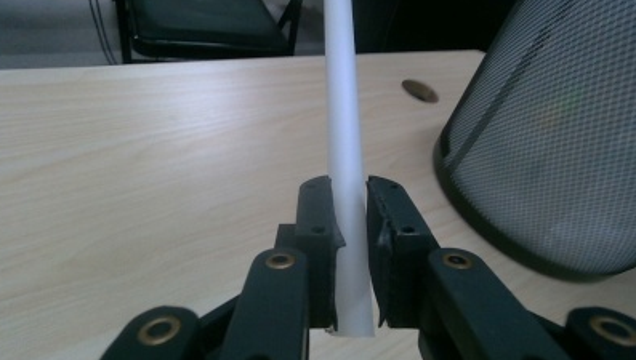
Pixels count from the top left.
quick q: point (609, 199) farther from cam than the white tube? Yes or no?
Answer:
Yes.
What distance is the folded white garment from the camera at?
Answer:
No folded white garment in this image.
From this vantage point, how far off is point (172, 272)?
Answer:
Roughly 18.8 cm.
